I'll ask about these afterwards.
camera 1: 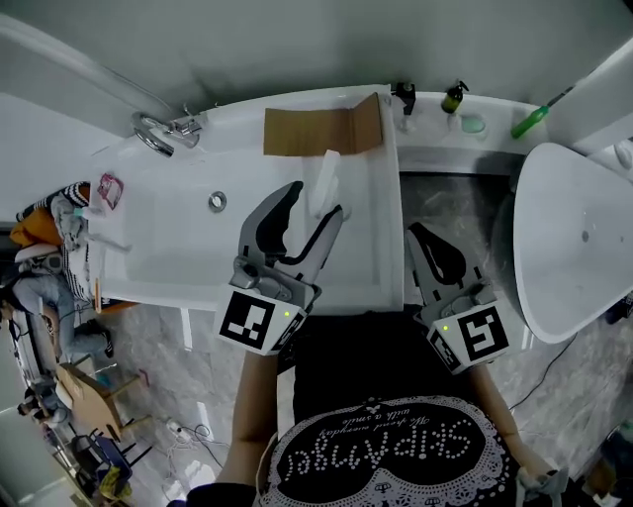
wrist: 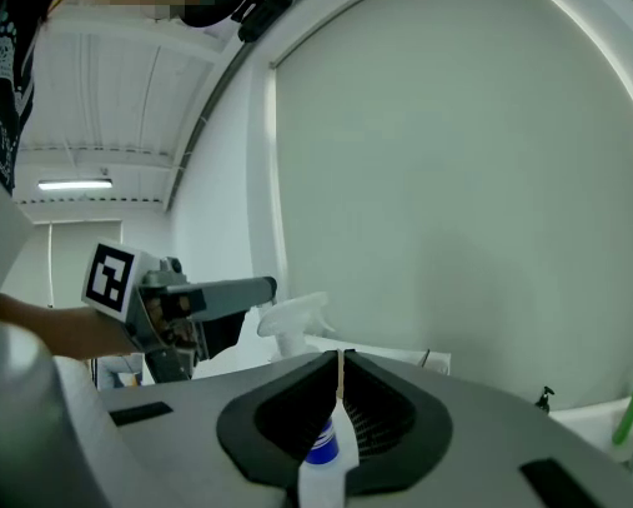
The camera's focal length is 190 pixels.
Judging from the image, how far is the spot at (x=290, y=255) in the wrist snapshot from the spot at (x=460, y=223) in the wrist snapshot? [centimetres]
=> Roughly 76.1 cm in a straight line.
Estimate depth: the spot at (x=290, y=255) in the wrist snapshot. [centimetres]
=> The camera is 96.8 cm from the spot at (x=290, y=255) in the wrist snapshot.
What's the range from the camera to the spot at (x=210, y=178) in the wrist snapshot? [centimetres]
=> Depth: 134.0 cm.
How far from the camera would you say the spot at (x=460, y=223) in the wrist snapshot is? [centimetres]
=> About 44.2 cm.
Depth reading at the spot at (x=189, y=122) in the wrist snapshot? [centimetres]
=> Close to 162.6 cm.
